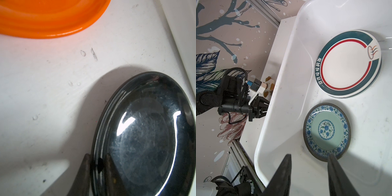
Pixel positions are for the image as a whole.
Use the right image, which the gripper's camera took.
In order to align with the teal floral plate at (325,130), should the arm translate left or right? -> right
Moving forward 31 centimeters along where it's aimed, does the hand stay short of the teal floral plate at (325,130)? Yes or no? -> no
